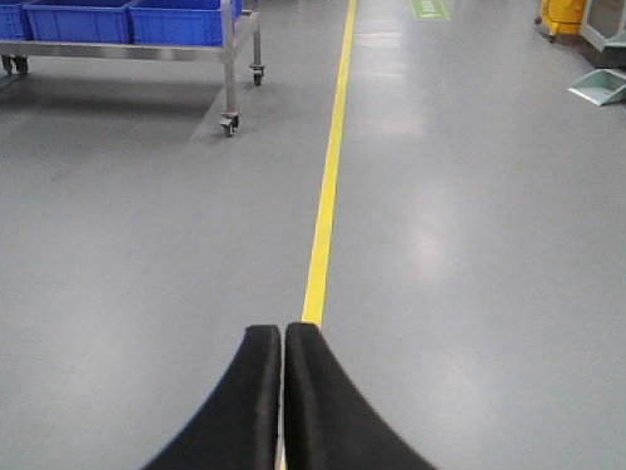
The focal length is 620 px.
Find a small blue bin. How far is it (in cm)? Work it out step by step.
Pixel: (63, 15)
Opposite edges: (29, 15), (126, 18)
Span in pixels = √((126 − 29)² + (18 − 15)²) = 97 px
True span ≈ 45.2 cm
Depth = focal length × true span ÷ span in pixels = 620 × 45.2 ÷ 97 = 288.9 cm
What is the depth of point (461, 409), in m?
1.437
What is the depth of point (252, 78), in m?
3.505
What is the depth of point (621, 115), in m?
3.014
